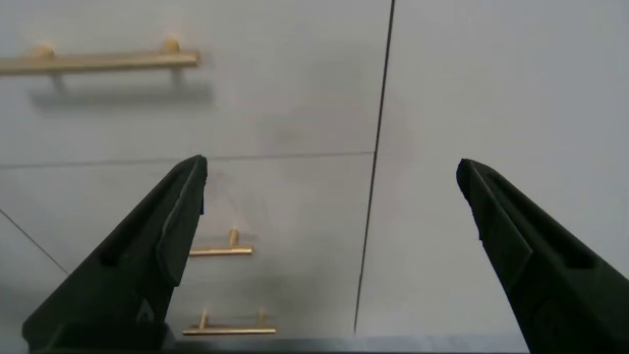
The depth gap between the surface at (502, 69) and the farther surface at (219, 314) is 341 millimetres.
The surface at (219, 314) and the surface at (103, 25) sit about 530 millimetres from each other.
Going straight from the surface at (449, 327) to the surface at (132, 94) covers 733 millimetres.
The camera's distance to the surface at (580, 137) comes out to 335 millimetres.
